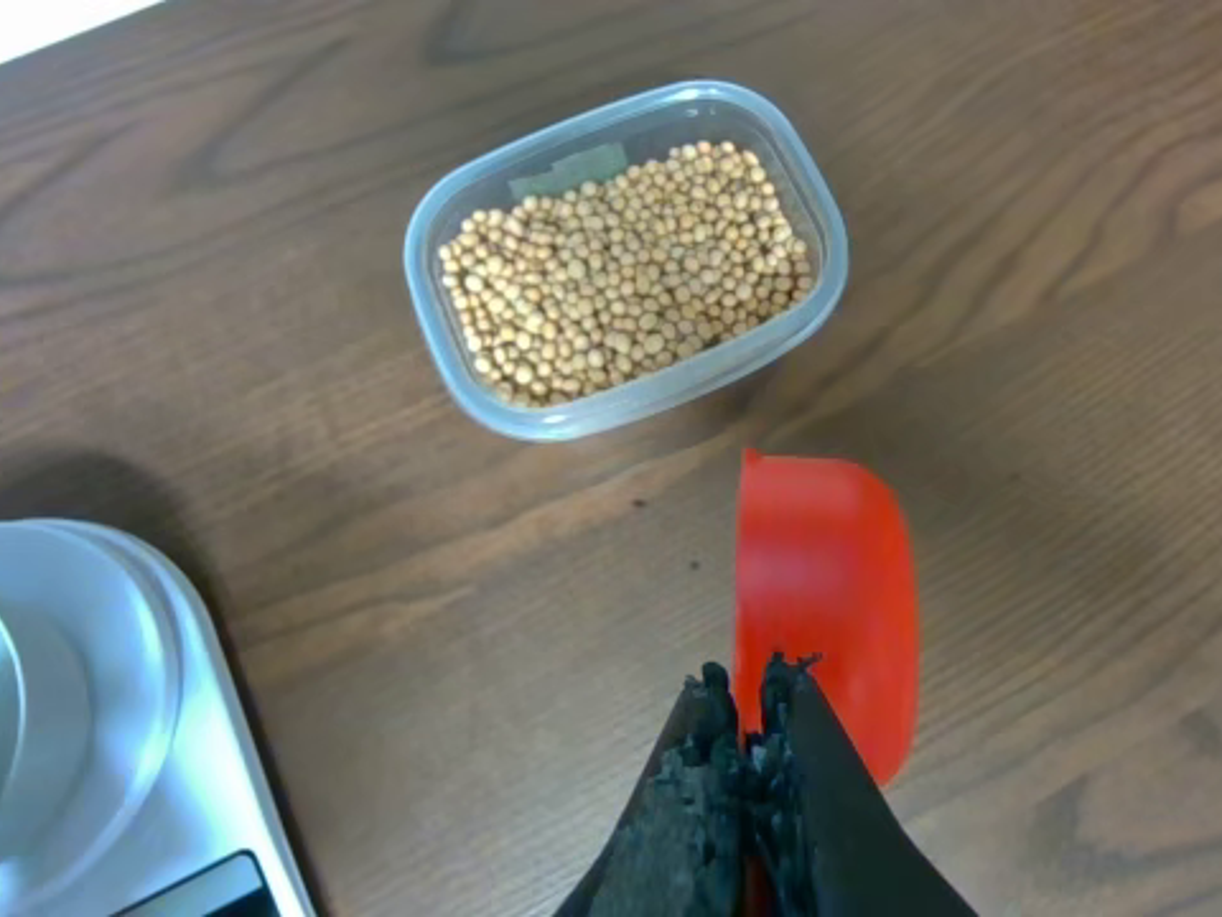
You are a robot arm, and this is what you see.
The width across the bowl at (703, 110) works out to 0.16 metres.
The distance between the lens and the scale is 0.30 metres.
